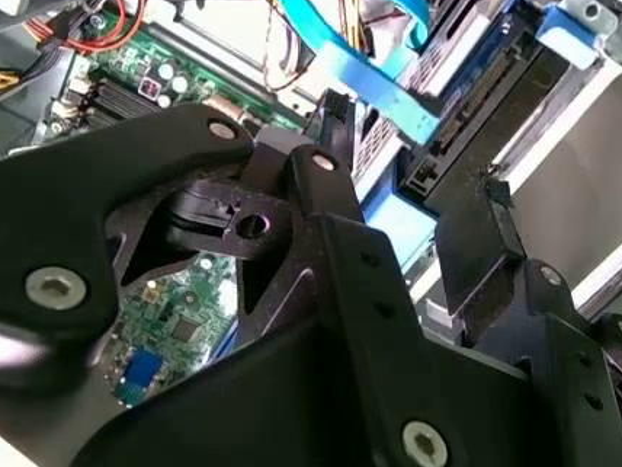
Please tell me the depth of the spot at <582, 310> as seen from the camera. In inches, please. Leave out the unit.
7.5
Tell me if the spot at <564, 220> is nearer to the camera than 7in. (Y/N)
N.
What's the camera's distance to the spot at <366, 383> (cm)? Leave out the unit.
6.9
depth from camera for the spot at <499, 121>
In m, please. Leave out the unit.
0.175
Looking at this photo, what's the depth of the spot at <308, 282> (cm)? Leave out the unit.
9.2
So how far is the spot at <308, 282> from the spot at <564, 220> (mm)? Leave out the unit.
200
